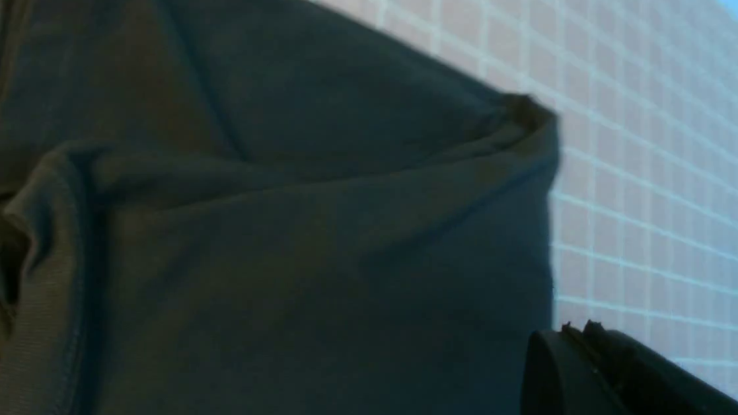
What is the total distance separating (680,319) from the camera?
0.595 metres

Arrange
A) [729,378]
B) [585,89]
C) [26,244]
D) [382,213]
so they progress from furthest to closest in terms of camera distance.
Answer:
[729,378] → [585,89] → [382,213] → [26,244]

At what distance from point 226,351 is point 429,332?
0.136 m

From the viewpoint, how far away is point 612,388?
0.095 m

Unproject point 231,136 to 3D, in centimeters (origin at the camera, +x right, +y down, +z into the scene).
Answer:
(-6.8, -3.5, 29.2)

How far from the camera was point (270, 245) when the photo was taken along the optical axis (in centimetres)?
29.4

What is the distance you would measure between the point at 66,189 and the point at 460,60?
10.90 inches

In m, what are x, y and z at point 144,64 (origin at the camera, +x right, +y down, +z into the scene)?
(-0.100, -0.064, 0.266)

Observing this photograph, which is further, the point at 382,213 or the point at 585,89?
the point at 585,89

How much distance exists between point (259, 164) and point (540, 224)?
23.7cm

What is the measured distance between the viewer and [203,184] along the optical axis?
277 mm

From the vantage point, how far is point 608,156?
0.539m

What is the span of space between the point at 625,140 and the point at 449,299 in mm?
289

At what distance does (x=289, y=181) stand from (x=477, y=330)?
0.552 ft

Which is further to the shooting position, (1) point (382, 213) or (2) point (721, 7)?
(2) point (721, 7)

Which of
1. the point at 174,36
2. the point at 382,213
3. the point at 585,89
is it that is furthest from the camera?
the point at 585,89

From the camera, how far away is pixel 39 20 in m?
0.244

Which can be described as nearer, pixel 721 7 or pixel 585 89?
pixel 585 89

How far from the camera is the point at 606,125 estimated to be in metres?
0.543

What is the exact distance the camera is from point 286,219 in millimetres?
300

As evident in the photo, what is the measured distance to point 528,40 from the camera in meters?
0.479

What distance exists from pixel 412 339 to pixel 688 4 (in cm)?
56.9

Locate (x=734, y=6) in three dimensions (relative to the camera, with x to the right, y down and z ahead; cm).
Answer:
(46.9, -25.8, 79.3)
